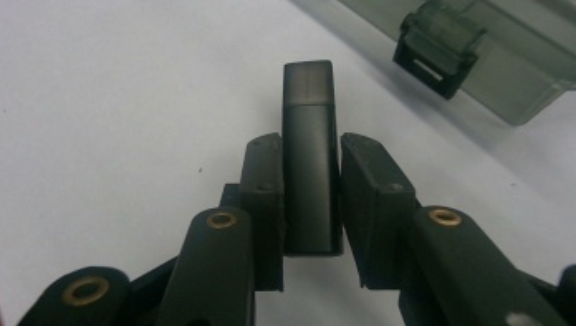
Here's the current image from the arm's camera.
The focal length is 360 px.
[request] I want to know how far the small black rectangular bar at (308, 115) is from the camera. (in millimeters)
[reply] 109
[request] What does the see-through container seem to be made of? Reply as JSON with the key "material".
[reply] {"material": "plastic"}
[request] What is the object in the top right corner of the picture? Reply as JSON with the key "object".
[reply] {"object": "translucent box with a latch"}
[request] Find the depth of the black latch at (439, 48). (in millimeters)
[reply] 117
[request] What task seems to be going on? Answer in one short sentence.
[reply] A gripper is grasping a small dark rectangular object on a white surface.
